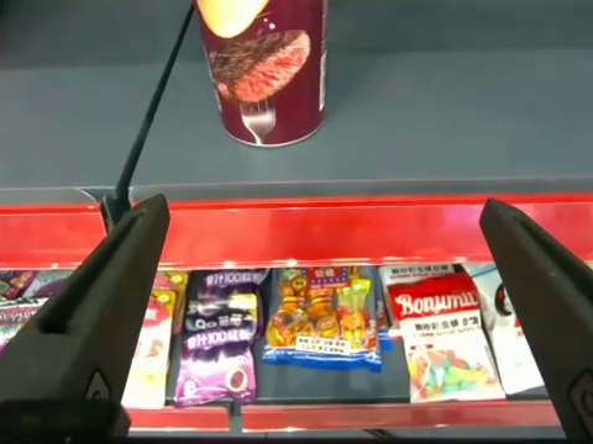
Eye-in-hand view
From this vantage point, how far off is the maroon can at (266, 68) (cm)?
19.6 centimetres
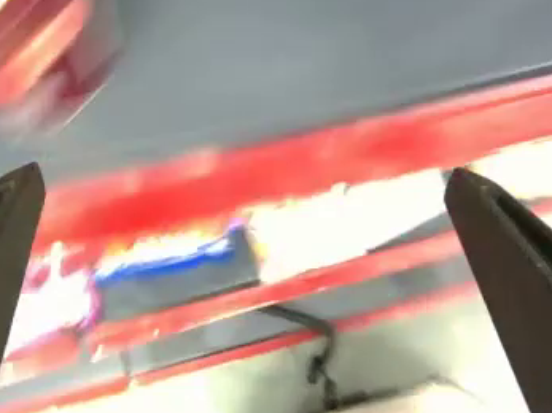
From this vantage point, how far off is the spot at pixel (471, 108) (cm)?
27.0 centimetres
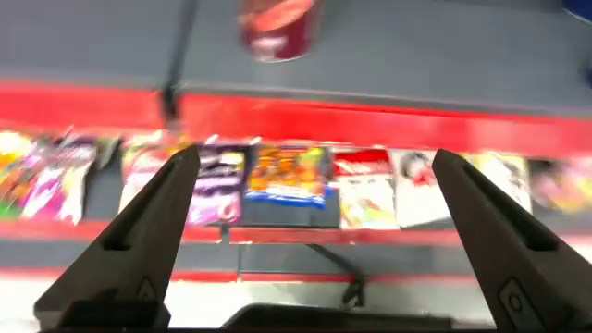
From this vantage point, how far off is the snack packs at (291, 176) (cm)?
60.5 centimetres
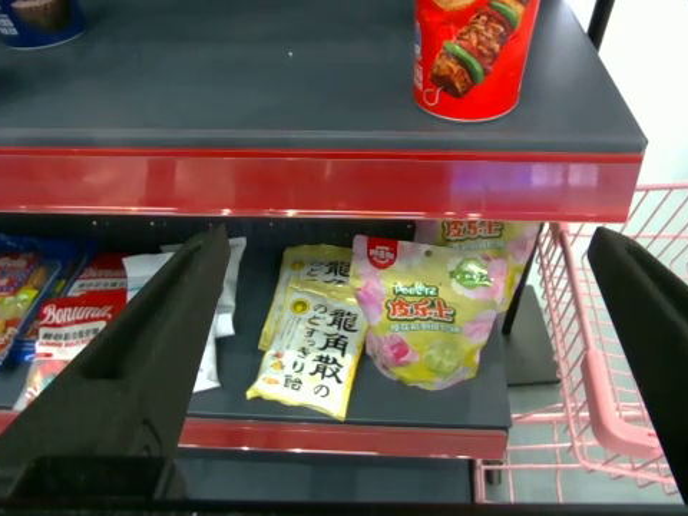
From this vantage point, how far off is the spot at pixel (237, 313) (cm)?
71.7 centimetres
